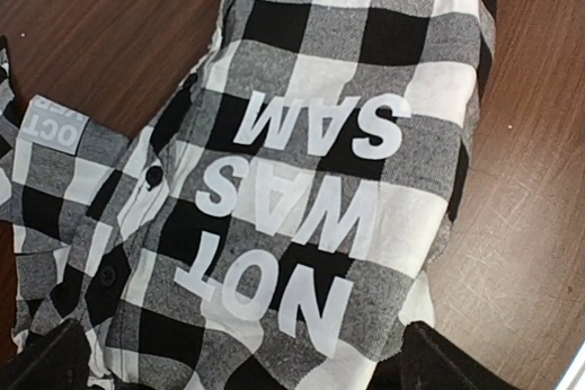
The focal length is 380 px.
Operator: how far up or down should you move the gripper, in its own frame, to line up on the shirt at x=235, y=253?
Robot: 1.7 inches down
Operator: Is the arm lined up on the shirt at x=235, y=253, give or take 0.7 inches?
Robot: No
